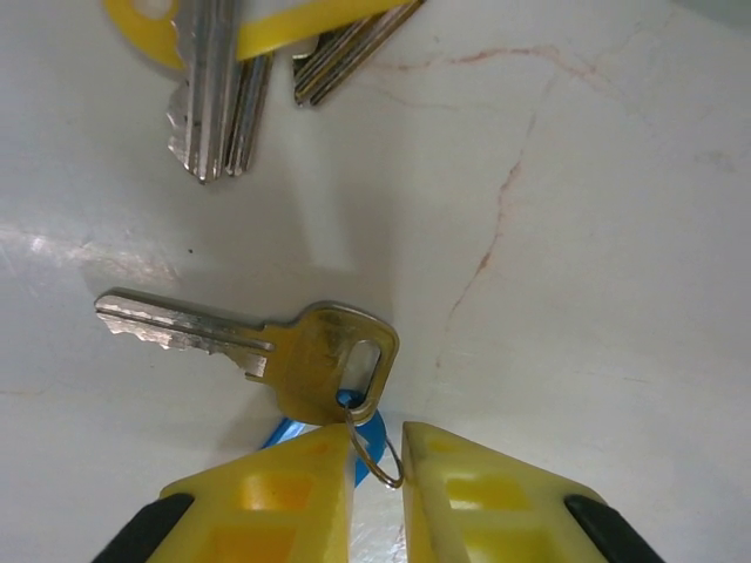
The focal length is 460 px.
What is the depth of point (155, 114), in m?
0.067
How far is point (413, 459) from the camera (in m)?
0.075
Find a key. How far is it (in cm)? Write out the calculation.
Position in the image: (298, 357)
Edge pixels: (108, 292), (384, 384)
Span in pixels = sqrt((384 - 108)^2 + (384 - 292)^2) = 291 px
Actual span ≈ 5.3 cm
Depth = focal length * actual span / span in pixels = 460 * 5.3 / 291 = 8.4 cm
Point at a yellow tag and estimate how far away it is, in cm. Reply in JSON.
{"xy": [283, 32], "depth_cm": 6.3}
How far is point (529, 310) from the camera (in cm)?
9.1
